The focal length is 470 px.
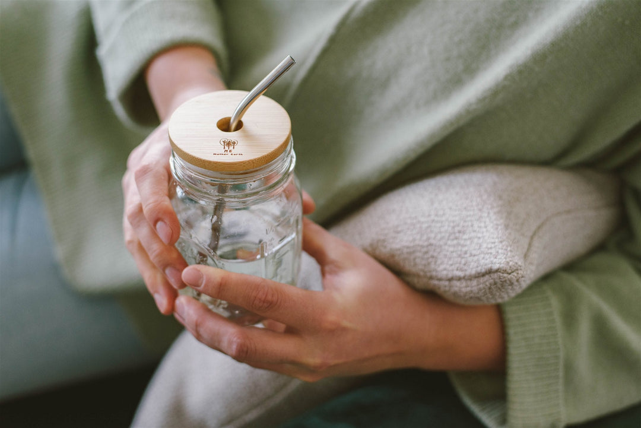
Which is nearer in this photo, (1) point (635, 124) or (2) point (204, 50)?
(1) point (635, 124)

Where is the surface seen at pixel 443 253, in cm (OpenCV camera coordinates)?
(10, 3, 37)

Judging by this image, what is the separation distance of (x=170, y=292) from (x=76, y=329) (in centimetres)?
28

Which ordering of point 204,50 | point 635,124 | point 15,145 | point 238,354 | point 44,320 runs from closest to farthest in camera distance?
1. point 238,354
2. point 635,124
3. point 204,50
4. point 44,320
5. point 15,145

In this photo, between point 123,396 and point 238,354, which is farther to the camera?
point 123,396

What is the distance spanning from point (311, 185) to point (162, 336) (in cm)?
30

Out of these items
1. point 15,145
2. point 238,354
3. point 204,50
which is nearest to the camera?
point 238,354

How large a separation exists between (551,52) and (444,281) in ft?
0.65

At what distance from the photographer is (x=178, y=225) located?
12.6 inches

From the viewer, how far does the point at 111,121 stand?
0.58 m

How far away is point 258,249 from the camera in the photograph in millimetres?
375

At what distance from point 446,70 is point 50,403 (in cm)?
77

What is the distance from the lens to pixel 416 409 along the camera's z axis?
17.7 inches

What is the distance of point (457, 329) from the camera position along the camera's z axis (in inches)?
16.5

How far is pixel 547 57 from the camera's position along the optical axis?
0.37m

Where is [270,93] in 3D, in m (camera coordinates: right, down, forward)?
(-0.05, -0.12, 0.48)

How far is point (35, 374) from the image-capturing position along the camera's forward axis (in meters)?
0.61

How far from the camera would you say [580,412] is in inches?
16.5

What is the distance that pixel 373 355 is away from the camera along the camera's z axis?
391 mm

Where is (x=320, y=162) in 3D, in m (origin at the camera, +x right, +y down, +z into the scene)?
(0.00, -0.05, 0.48)

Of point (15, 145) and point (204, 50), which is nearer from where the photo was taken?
point (204, 50)

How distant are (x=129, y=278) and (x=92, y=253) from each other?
0.06 meters

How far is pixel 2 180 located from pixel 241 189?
56cm
